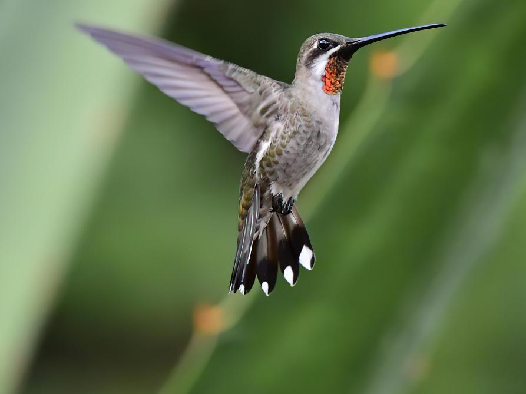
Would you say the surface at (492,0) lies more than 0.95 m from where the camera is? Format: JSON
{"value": false}
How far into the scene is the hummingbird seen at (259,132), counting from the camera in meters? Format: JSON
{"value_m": 0.418}
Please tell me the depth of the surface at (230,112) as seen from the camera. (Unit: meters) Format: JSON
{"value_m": 0.428}
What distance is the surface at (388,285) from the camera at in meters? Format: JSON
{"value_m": 0.439}
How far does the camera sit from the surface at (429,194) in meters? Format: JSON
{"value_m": 0.428}
